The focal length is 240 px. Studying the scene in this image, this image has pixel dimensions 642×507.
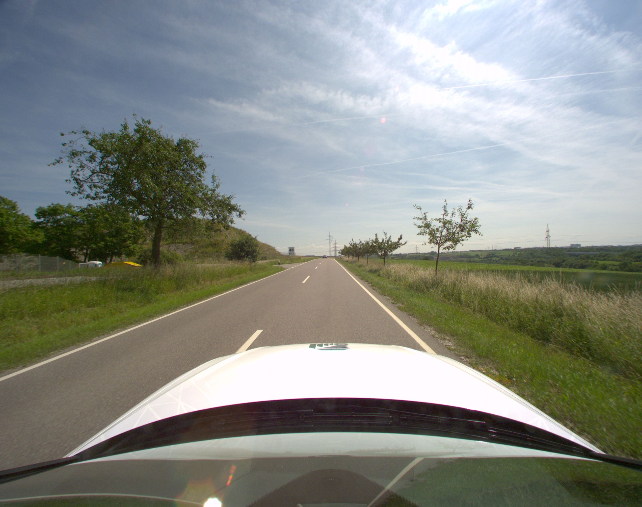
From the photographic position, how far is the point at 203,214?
44.9 feet

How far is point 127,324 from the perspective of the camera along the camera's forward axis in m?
5.78

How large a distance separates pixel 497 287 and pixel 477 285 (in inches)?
43.3

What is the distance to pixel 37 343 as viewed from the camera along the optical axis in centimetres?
438

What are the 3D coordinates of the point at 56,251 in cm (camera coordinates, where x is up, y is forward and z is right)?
(13, 3601, -4031)

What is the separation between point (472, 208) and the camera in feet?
36.2

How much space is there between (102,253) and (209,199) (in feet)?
128

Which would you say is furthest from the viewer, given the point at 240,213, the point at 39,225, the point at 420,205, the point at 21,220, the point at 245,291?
the point at 21,220

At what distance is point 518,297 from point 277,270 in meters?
19.3

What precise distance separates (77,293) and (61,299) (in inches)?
13.4

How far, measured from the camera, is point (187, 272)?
1194 cm

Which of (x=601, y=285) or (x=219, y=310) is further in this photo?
(x=601, y=285)

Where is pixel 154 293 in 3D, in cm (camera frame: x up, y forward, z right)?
(-162, 945, -672)

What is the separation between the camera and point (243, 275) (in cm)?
1792

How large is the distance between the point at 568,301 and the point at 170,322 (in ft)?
29.9

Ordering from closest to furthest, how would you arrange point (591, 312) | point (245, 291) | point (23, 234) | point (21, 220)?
point (591, 312)
point (245, 291)
point (23, 234)
point (21, 220)

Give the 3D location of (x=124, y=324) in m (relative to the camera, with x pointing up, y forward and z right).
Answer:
(-1.70, 5.74, -4.80)

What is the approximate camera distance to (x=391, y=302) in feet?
25.1

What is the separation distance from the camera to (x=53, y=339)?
450 centimetres

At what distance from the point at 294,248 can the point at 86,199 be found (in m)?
45.1

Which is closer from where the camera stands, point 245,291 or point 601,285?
point 245,291

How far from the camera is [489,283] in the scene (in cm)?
741

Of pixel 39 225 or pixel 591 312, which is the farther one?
pixel 39 225
